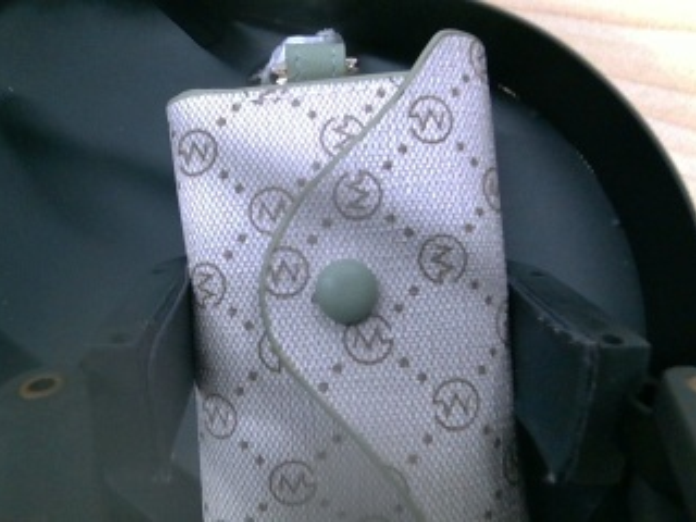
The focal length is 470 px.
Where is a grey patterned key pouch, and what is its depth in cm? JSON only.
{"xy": [351, 294], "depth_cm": 7.7}
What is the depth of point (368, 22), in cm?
12.2
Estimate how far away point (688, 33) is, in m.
0.104
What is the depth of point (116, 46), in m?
0.161
